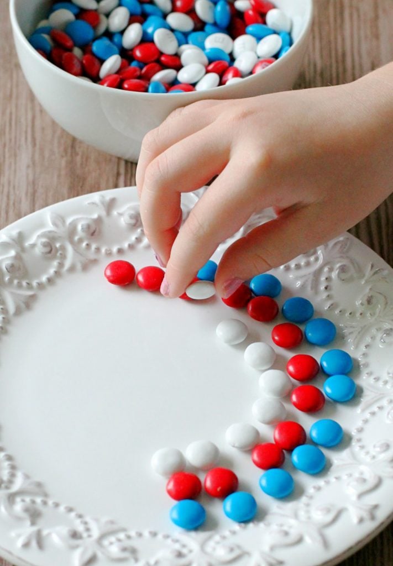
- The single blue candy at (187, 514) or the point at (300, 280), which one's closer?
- The single blue candy at (187, 514).
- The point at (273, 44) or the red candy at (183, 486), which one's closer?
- The red candy at (183, 486).
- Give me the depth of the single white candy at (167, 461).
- 0.434m.
